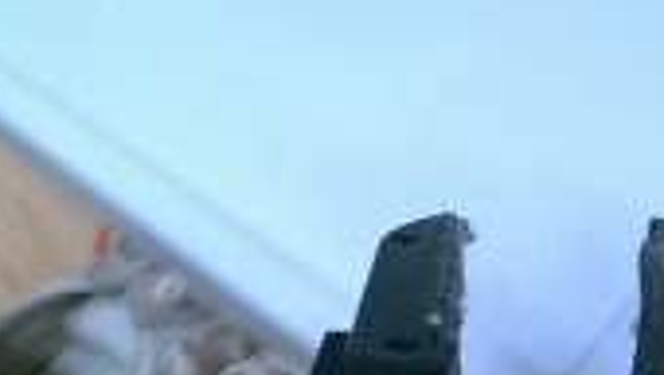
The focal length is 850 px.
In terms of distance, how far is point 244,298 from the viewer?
0.119 m

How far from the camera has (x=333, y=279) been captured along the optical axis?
0.395 ft

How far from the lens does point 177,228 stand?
145mm

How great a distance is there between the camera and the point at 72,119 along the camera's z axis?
0.169 m

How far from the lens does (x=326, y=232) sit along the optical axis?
13.1 centimetres

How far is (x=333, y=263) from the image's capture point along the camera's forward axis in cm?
12.5

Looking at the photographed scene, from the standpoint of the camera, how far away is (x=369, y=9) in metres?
0.185

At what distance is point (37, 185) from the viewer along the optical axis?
1.368 ft

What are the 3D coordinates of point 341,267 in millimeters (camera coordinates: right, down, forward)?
(2, 12, 123)

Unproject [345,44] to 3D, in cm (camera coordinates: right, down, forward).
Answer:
(0.4, -2.9, 17.7)

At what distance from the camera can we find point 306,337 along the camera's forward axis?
0.356ft

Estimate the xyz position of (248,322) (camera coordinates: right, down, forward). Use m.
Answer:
(-0.011, 0.019, 0.124)
